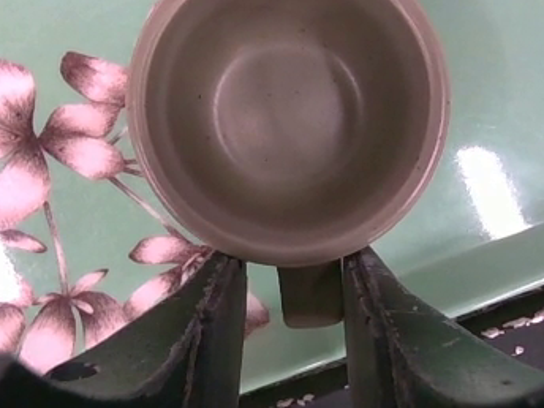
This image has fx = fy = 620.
**I need to know which is nearer the camera, the spot at (71, 7) or the small cup at (285, 100). Reply in plain English.**
It's the small cup at (285, 100).

**I need to know which is nearer the camera, the spot at (193, 87) or the spot at (446, 192). Reply in plain English.**
It's the spot at (193, 87).

**I need to know which is nearer the camera, the spot at (60, 348) or the spot at (238, 329). Reply in plain English.**
It's the spot at (238, 329).

**I need to know which is nearer the camera, the spot at (201, 78) or the spot at (41, 231). Reply in plain English.**
It's the spot at (201, 78).

**Tell me the distance between the small cup at (285, 100) and the spot at (71, 7). Reply in plain English.**
It comes to 7.9 centimeters.

**If you stretched a string from the spot at (60, 348) straight to the spot at (41, 231), how long would it be? Reply in plain English.**
Looks like 3.5 centimeters.

